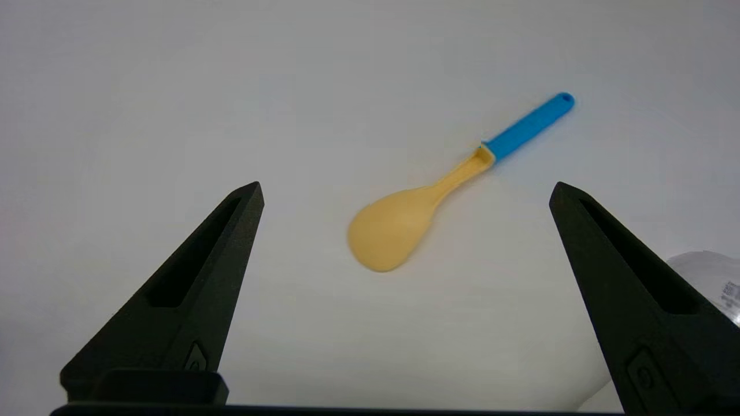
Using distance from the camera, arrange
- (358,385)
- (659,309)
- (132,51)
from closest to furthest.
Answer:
(659,309) < (358,385) < (132,51)

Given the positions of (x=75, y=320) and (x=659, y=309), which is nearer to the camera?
(x=659, y=309)

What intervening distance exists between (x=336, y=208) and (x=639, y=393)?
22.6cm

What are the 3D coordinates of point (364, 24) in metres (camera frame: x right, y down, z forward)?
(-0.006, -0.178, 0.360)

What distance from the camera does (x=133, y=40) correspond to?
1.318 feet

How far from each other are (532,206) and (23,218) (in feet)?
1.387

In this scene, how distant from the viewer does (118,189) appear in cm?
32.4

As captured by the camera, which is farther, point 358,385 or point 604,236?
point 358,385

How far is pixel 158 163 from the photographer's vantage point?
0.330 m

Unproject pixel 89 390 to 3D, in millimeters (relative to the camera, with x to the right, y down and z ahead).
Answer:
(-47, 31, 62)

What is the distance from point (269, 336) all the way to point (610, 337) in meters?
0.216

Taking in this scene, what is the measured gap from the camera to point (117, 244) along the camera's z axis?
30.2 centimetres

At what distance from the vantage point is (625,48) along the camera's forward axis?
0.305 meters

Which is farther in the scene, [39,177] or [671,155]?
[39,177]

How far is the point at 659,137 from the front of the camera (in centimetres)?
27.0

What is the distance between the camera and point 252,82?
35.1 centimetres

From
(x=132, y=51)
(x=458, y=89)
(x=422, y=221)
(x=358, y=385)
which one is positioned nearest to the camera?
(x=358, y=385)

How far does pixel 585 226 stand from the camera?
103 mm

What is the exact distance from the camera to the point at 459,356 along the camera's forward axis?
0.233 m

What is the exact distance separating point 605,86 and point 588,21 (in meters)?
0.071

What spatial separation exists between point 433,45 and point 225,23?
22.1 centimetres

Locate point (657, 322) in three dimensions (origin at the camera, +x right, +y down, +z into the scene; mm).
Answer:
(58, 23, 75)

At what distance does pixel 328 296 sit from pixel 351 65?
20.9 centimetres
